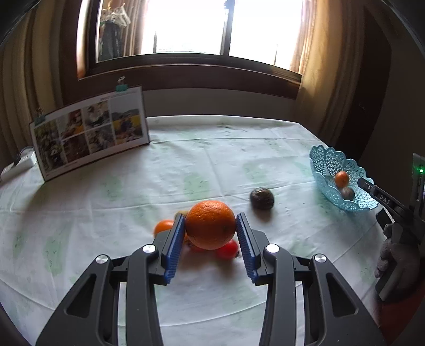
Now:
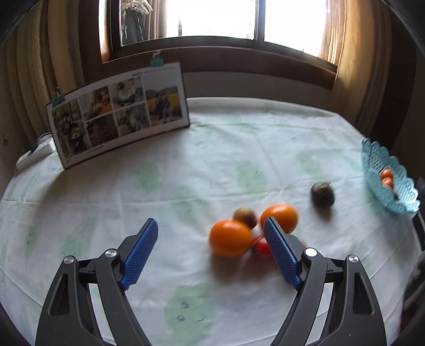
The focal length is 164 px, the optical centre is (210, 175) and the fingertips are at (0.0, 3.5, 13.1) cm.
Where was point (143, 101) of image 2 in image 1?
[109, 122]
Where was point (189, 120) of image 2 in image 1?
[149, 138]
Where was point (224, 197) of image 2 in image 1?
[171, 203]
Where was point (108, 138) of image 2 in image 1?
[81, 154]
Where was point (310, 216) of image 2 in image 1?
[249, 218]
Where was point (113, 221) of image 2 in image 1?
[84, 224]
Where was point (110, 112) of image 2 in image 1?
[83, 132]
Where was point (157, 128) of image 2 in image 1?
[121, 146]
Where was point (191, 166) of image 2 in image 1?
[147, 178]
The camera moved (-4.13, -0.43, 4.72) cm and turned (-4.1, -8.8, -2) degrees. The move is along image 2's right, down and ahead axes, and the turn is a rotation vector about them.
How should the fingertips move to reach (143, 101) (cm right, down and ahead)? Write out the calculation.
Same point in image 1: (109, 122)
Lens distortion: too large to triangulate
Estimated depth: about 27.1 cm
Right of the camera: about -12.8 cm
Down from the camera: about -14.3 cm
Offset = (right, down, depth) - fingertips = (-12.8, -14.3, 27.1) - (0.0, 3.5, 13.1) = (-12.8, -17.8, 14.0) cm
Between the fingers? no
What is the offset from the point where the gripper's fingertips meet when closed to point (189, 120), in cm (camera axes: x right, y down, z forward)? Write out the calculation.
Same point in image 1: (149, 138)
Lens distortion: too large to triangulate
Estimated depth: about 33.4 cm
Right of the camera: about -4.4 cm
Down from the camera: about -11.9 cm
Offset = (right, down, depth) - fingertips = (-4.4, -11.9, 33.4) - (0.0, 3.5, 13.1) = (-4.4, -15.4, 20.3) cm
Between the fingers? no
